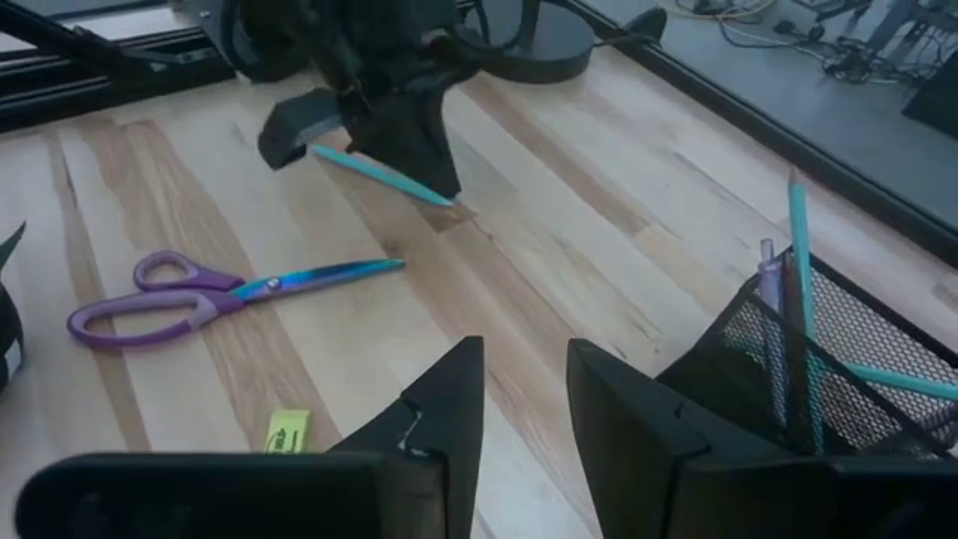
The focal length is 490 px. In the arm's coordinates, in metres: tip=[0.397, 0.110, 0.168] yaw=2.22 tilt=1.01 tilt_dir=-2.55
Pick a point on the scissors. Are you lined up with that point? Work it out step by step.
Scissors: at (211, 291)
Where the gripper would land if lowered vertically: (469, 519)
Error right in the picture ≈ -0.175 m
Error up in the picture ≈ 0.133 m
Picture right, in the arm's axes = (cos(yaw), sin(yaw)) = (cos(2.22), sin(2.22)) = (-0.605, 0.797)
Picture up, in the arm's axes = (-sin(yaw), cos(yaw)) = (-0.797, -0.605)
Move = error right * picture right + error up * picture up = -0.175 * (-0.605, 0.797) + 0.133 * (-0.797, -0.605) = (0.000, -0.220) m
Goal = tip + move = (0.397, 0.110) + (0.000, -0.220) = (0.397, -0.110) m
Length of the move = sqrt(0.000^2 + (-0.220)^2) = 0.220 m
Lined up (within 0.02 m)? 0.220 >= 0.02, so no
